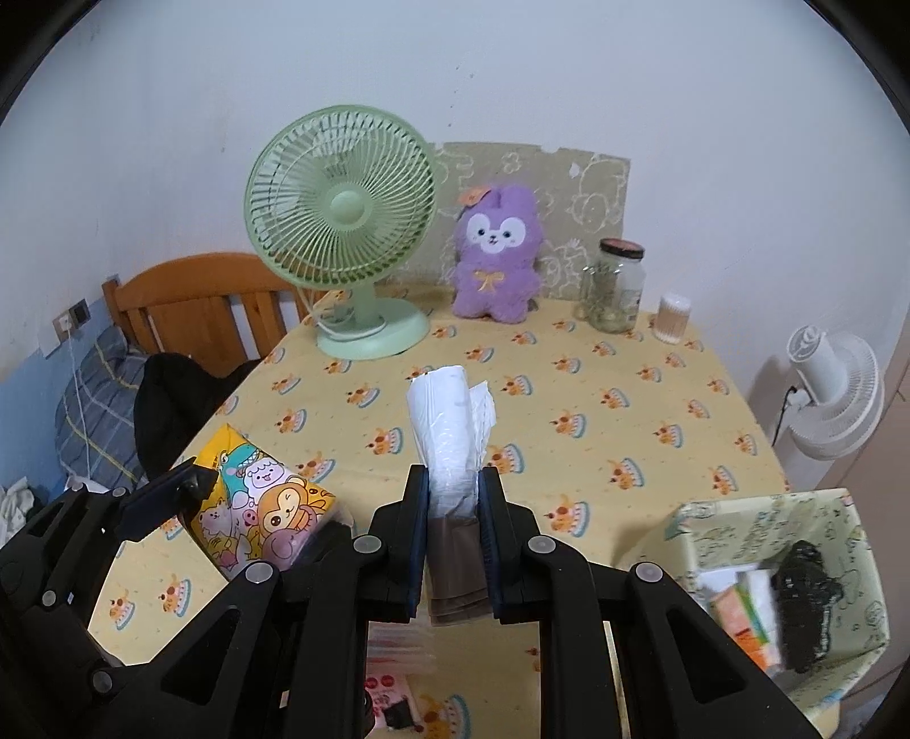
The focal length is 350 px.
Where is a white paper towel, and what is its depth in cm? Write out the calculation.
Position in the image: (453, 419)
Opposite edges: (418, 449), (489, 435)
Size in pixels = sqrt((489 - 418)**2 + (449 - 435)**2) = 72 px
Physical size ~ 2.6 cm
Depth = focal length * physical size / size in pixels = 350 * 2.6 / 72 = 12.6 cm
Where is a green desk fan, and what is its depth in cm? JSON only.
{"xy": [339, 203], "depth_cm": 29.7}
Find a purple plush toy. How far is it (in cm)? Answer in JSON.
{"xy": [497, 235], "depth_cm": 48.0}
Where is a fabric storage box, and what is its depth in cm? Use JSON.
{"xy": [709, 535], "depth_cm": 15.9}
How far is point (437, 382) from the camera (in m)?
0.13
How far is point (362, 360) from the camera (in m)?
0.46
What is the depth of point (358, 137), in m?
0.27
